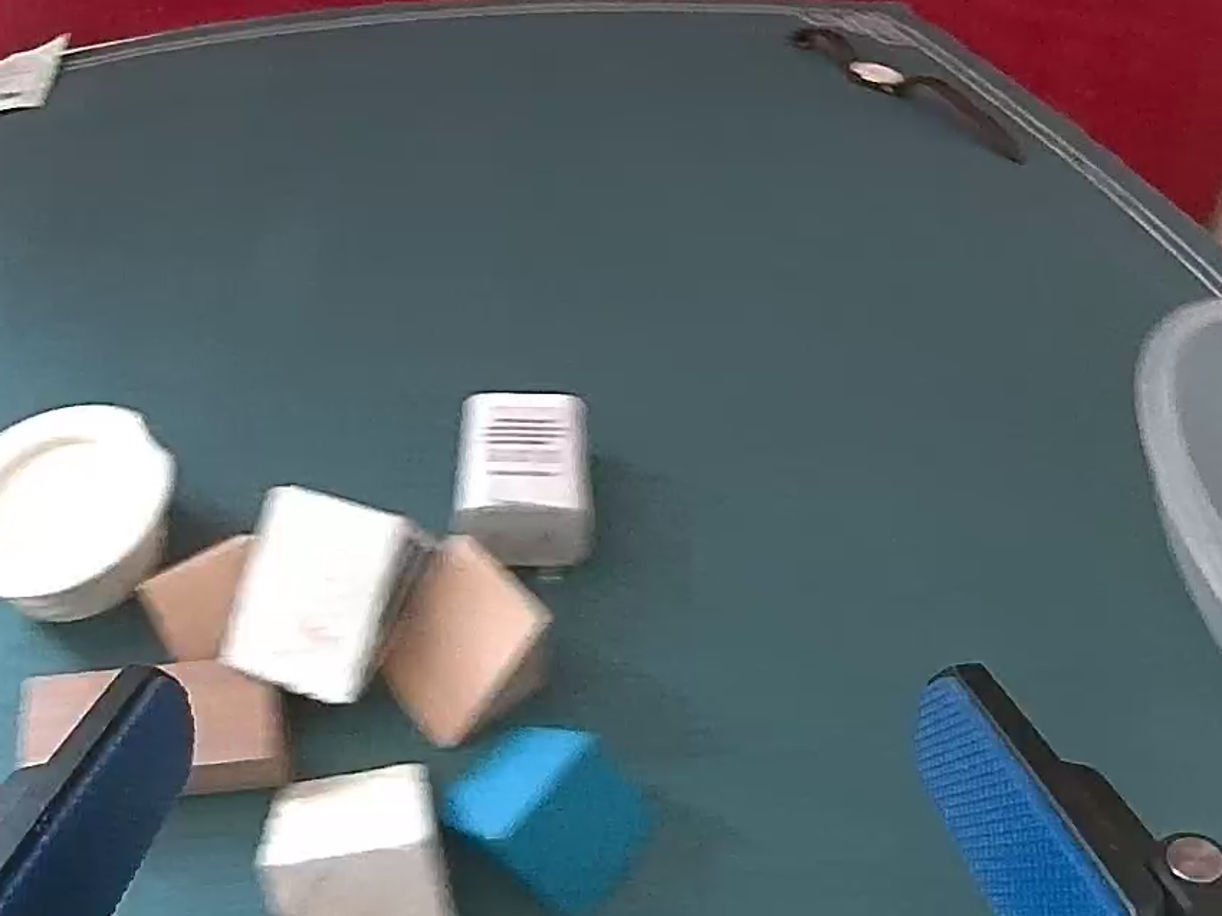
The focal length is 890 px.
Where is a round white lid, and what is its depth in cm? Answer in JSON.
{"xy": [61, 504], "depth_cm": 20.0}
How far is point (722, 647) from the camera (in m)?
0.201
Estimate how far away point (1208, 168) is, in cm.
76.5
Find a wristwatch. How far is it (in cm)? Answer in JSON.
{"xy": [902, 86], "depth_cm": 46.3}
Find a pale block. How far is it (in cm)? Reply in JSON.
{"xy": [365, 900], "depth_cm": 13.4}
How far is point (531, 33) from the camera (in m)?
0.512
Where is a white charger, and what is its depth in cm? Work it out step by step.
Pixel: (524, 475)
Opposite edges: (456, 479), (591, 485)
Size in pixels = sqrt((591 - 456)**2 + (485 - 479)**2) = 135 px
Actual size ~ 3.2 cm
Distance = focal length * actual size / size in pixels = 890 * 3.2 / 135 = 21.1 cm
